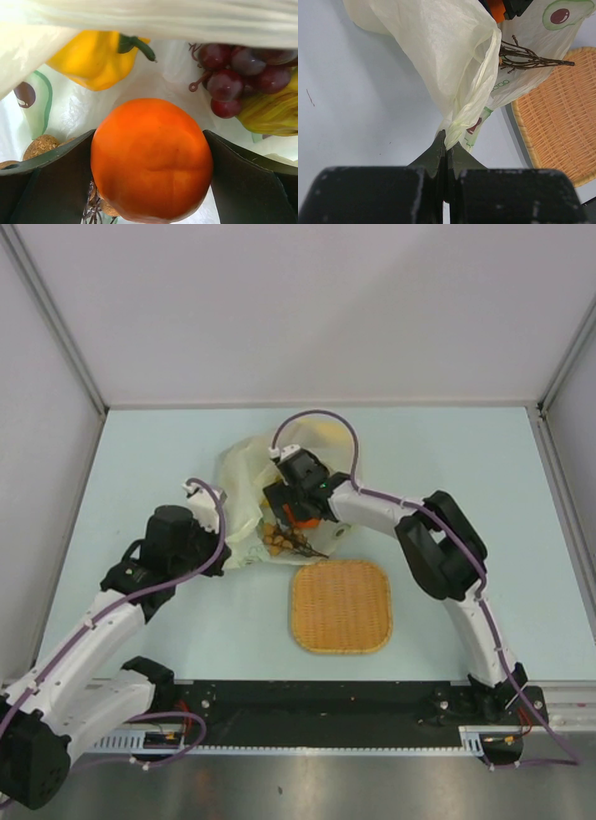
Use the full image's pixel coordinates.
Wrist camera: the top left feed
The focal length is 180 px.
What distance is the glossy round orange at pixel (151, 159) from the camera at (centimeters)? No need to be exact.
It's roughly 10 centimeters from the lens.
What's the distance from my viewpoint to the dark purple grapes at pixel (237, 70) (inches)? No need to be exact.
Looks like 4 inches.
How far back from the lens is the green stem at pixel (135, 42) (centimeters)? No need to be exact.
Around 11 centimeters.
